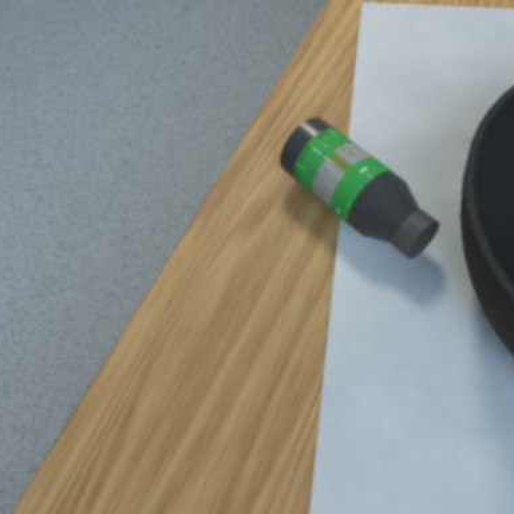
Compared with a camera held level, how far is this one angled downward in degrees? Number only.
57

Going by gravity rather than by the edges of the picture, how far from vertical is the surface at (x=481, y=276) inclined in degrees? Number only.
8

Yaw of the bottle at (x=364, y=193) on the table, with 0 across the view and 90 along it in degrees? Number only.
50

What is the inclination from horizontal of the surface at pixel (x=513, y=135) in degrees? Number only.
76

